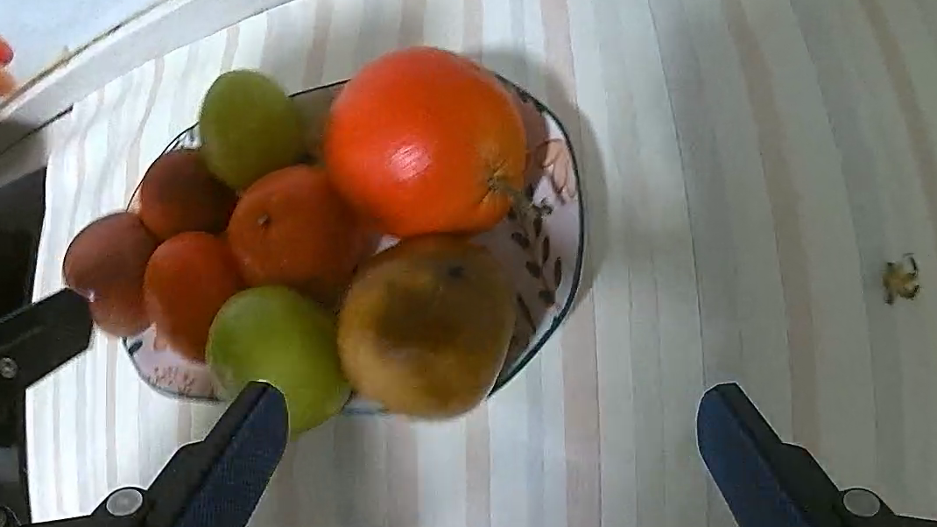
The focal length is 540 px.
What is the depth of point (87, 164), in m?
0.359
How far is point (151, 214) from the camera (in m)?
0.241
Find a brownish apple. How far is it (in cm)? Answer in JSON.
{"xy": [427, 327], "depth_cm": 16.1}
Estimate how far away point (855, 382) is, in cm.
18.5
